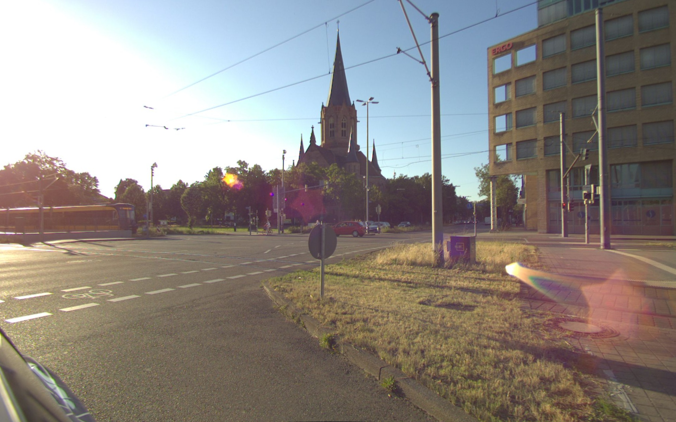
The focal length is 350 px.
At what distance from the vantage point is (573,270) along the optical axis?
9.20 m

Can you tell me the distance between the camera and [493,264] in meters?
9.08

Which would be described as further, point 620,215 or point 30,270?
point 620,215

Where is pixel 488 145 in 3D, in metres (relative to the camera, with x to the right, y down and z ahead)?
(19.12, -7.71, 43.11)

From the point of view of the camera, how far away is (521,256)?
10.8 metres

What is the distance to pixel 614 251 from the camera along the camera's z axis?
584 inches

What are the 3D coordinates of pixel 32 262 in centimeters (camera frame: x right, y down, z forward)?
(-1088, 184, 1271)

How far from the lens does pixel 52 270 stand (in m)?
10.0

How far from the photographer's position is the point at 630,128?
110 ft

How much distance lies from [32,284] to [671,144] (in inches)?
1765

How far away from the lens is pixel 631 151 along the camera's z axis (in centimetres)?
3340

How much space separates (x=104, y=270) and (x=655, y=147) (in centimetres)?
4309

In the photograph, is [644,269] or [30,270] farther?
[30,270]

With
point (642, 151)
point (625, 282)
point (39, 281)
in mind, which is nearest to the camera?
point (625, 282)

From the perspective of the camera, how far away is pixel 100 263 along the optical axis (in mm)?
11828

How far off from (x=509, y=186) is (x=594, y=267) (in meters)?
45.9

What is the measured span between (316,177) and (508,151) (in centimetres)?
4530

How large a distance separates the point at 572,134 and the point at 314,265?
37332 mm

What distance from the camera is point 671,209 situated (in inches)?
1266

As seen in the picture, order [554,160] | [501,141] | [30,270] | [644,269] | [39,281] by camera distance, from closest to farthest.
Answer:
[39,281], [644,269], [30,270], [554,160], [501,141]

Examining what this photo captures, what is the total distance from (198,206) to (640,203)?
5521 cm

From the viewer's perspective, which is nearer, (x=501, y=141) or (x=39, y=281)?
(x=39, y=281)

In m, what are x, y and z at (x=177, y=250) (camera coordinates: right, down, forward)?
(-7.52, 1.93, 17.05)
